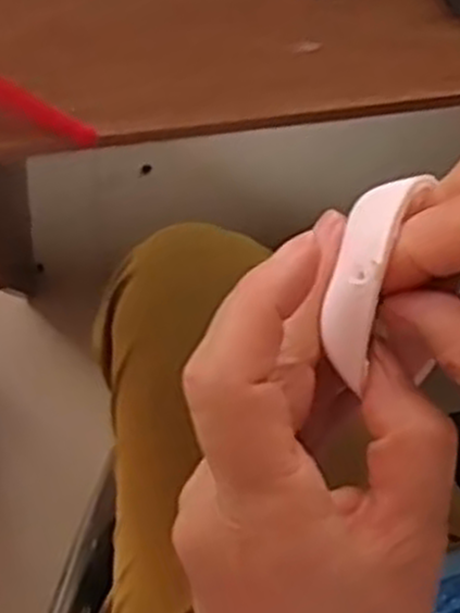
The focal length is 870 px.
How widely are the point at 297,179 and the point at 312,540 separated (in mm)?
836

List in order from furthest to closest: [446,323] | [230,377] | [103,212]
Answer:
[103,212], [446,323], [230,377]

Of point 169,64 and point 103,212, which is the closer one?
point 169,64

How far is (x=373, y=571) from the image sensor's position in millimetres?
216

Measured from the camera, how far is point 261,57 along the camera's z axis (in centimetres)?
29.5

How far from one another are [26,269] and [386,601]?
32.39 inches

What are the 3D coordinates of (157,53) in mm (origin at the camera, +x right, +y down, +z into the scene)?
(-25, -87, 295)

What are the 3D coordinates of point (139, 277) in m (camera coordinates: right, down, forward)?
(-0.055, -0.018, 0.537)

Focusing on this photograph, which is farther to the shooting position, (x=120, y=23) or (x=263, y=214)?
(x=263, y=214)

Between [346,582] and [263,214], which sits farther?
[263,214]

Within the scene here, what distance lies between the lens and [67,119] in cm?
28.9

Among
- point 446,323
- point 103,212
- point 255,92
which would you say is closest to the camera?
point 446,323

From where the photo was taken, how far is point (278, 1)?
0.30m

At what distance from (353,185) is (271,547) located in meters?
0.84

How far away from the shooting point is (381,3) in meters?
0.29

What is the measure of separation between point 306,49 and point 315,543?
0.556 ft

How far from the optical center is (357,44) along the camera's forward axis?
29.3 cm

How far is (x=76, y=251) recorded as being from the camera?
1.01 meters

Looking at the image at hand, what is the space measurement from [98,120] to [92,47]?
2.6cm

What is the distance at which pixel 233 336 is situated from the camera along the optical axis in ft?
0.66

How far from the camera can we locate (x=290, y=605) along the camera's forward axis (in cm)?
21.0

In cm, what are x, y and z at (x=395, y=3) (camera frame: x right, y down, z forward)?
(5.8, -10.6, 29.3)
